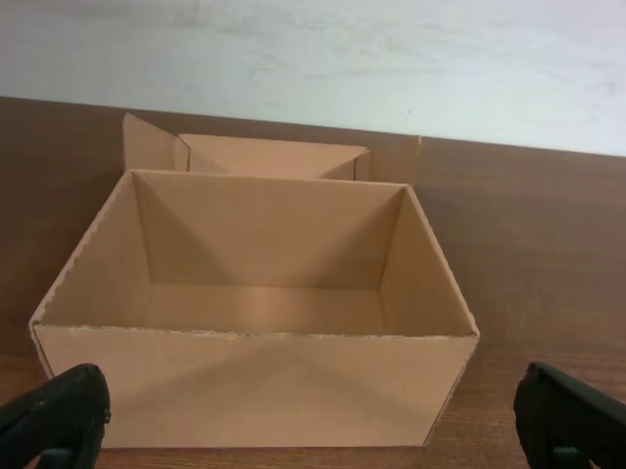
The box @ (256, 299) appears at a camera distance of 13.0 inches.
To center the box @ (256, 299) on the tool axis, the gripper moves 1.9 inches to the left and 4.7 inches down.
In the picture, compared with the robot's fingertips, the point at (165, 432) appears lower.
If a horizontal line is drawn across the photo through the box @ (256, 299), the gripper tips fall below it.
